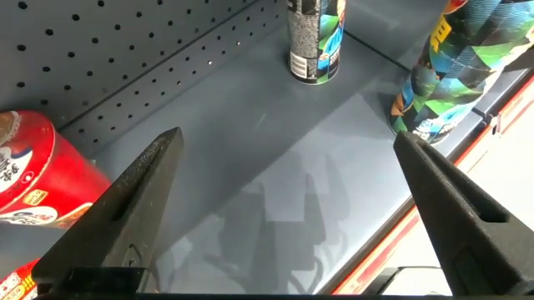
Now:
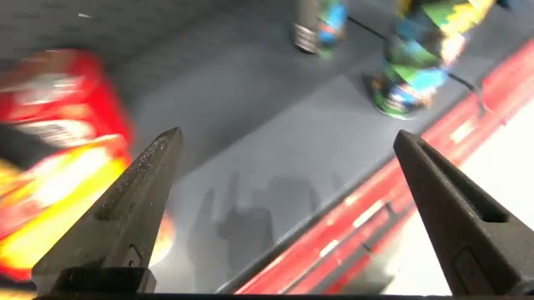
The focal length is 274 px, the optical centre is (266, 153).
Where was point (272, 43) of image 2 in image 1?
[263, 70]
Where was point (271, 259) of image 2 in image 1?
out of view
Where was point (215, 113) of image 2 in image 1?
[203, 166]
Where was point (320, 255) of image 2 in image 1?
out of view
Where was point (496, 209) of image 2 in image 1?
on the gripper
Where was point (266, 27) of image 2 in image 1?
[255, 48]
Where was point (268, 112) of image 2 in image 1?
[264, 162]
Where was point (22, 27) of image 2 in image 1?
out of view
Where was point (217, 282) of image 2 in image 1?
out of view
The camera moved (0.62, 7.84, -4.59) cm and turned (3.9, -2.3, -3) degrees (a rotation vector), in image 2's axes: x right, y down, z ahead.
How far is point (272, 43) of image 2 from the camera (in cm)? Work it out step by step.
Match in image 1: (263, 70)
Lens distortion: small
Corrected for the turn = (263, 70) rotated by (-3.9, 2.3, 3) degrees = (278, 90)
Disparity in y = 90 - 43 = 47 px
Pixels from centre = 90 - 153 = -63 px
Depth = (focal length * move down - pixels from centre * move ahead) / disparity = (274 * 7.84 - (-63) * (-4.59)) / 47 = (2148.16 - 289.17) / 47 = 1858.99 / 47 = 39.6 cm
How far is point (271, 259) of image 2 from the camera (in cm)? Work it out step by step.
Match in image 1: out of view, so can't triangulate
Depth by eye: about 24.9 cm
